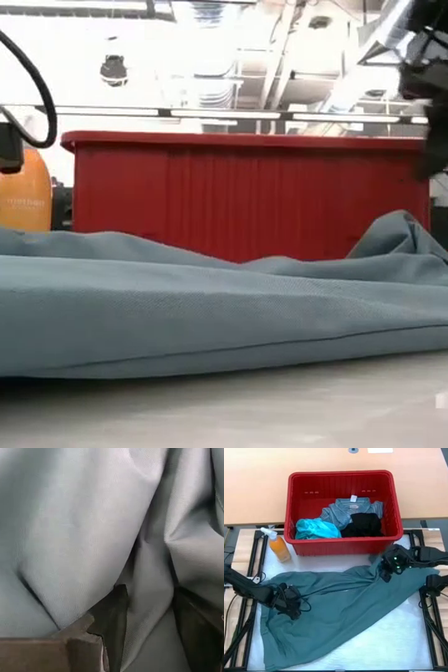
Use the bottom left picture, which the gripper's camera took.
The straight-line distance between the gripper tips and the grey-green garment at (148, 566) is 0.018 meters.
